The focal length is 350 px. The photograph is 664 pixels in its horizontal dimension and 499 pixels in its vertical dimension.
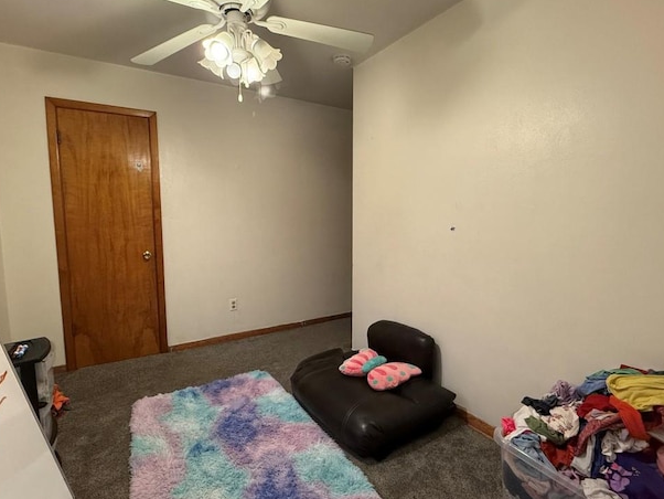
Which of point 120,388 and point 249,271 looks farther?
point 249,271

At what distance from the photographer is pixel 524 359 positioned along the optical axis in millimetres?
1901

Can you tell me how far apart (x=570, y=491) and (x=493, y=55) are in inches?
80.0

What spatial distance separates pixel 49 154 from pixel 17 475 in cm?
242

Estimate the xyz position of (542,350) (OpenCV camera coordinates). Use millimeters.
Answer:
(1068, 514, 1821)

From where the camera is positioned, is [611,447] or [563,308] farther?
[563,308]

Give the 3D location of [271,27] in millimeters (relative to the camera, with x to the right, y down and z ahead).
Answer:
(-296, -1086, 1707)

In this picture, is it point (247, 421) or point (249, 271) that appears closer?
point (247, 421)

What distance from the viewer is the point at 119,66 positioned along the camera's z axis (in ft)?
9.41

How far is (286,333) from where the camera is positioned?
3839 mm

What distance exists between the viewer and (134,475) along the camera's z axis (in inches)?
67.5

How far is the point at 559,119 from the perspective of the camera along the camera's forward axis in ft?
5.54

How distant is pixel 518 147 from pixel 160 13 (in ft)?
7.24

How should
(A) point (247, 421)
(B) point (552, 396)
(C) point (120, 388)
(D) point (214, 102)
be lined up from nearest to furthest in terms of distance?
1. (B) point (552, 396)
2. (A) point (247, 421)
3. (C) point (120, 388)
4. (D) point (214, 102)

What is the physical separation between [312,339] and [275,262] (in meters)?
0.92

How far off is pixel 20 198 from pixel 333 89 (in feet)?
9.26

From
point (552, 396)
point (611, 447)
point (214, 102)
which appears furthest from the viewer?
point (214, 102)

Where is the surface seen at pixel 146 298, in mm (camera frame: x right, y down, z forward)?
(-1687, 444, 3144)

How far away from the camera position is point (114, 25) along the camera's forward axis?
7.32ft

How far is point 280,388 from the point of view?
259cm

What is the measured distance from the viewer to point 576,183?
5.40ft

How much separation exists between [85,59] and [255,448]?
313 cm

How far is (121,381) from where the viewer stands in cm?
272
